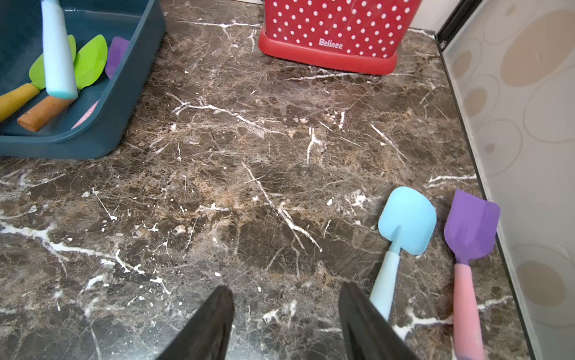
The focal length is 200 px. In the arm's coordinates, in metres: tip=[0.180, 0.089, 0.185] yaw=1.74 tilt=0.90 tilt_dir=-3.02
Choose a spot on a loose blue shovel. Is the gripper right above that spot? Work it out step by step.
Loose blue shovel: at (406, 219)
Spot straight below the gripper: (278, 285)
Gap right in the picture ≈ 0.179 m
Gap up in the picture ≈ 0.079 m
Picture right, in the arm's axes = (cos(yaw), sin(yaw)) = (cos(1.74), sin(1.74)) = (-0.168, 0.986)
Picture up, in the arm's axes = (-sin(yaw), cos(yaw)) = (-0.986, -0.168)
Move = gap right × picture right + gap up × picture up = 0.179 × (-0.168, 0.986) + 0.079 × (-0.986, -0.168) = (-0.108, 0.163) m
Target = tip + move = (0.180, 0.089) + (-0.108, 0.163) = (0.072, 0.252) m
Distance to move = √((-0.108)² + 0.163²) = 0.196 m
Lined up (within 0.02 m)? 0.196 ≥ 0.02, so no
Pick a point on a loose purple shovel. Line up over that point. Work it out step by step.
Loose purple shovel: at (471, 228)
Spot straight below the gripper: (278, 285)
Gap right in the picture ≈ 0.272 m
Gap up in the picture ≈ 0.070 m
Picture right, in the arm's axes = (cos(yaw), sin(yaw)) = (cos(1.74), sin(1.74)) = (-0.168, 0.986)
Picture up, in the arm's axes = (-sin(yaw), cos(yaw)) = (-0.986, -0.168)
Move = gap right × picture right + gap up × picture up = 0.272 × (-0.168, 0.986) + 0.070 × (-0.986, -0.168) = (-0.115, 0.256) m
Target = tip + move = (0.180, 0.089) + (-0.115, 0.256) = (0.065, 0.345) m
Distance to move = √((-0.115)² + 0.256²) = 0.281 m
Lined up to begin with (within 0.02 m)? 0.281 ≥ 0.02, so no
